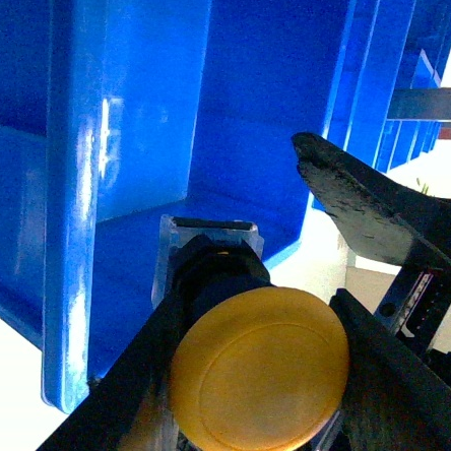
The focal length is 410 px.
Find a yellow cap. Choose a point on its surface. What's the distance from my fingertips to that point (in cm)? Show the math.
Where the fingertips would meet: pixel (250, 298), depth ≈ 10.2 cm
Yellow cap: pixel (259, 370), depth ≈ 7.7 cm
Forward = object depth - fingertip depth = 7.7 - 10.2 = -2.5 cm
Right of the fingertips ≈ 0.0 cm
Down from the fingertips ≈ 0.9 cm
Straight-line distance = √(forward² + right² + down²) = √((-2.5)² + 0.0² + 0.9²) = 2.7 cm
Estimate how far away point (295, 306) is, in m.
0.078
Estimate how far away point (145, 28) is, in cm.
40.4
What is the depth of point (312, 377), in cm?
8.0
